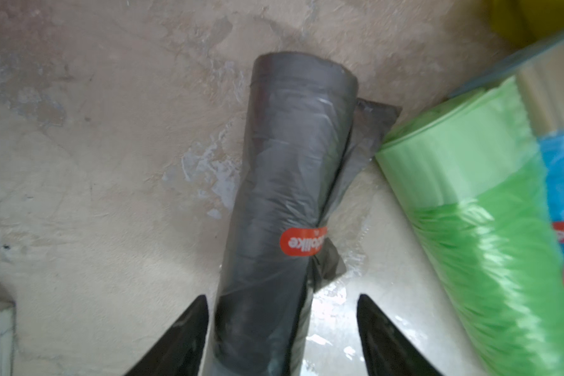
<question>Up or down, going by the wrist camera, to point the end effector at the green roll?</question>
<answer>That's a move up.</answer>
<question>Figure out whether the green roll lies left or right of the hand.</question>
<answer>Going by the photo, right.</answer>
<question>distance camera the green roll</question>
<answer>I'd estimate 7.0cm.</answer>
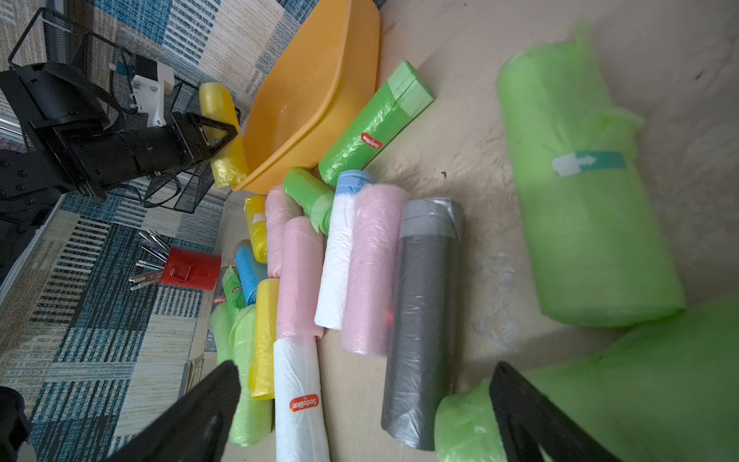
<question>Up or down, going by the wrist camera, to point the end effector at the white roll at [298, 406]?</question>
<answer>That's a move down.</answer>
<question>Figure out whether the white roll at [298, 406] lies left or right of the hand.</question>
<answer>Going by the photo, left.</answer>
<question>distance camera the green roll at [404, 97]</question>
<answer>I'd estimate 25.2cm.</answer>
